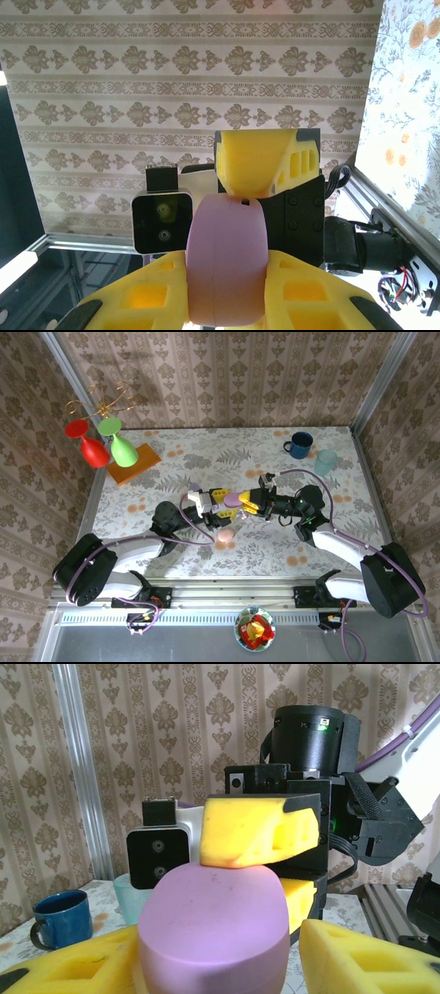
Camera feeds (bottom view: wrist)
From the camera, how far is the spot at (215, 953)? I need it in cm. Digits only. 6.2
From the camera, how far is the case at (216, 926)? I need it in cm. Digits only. 6.8
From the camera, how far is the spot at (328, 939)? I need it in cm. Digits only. 7.4
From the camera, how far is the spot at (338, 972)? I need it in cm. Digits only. 6.3
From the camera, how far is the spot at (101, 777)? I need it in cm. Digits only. 79.2
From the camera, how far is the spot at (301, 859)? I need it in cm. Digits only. 16.0
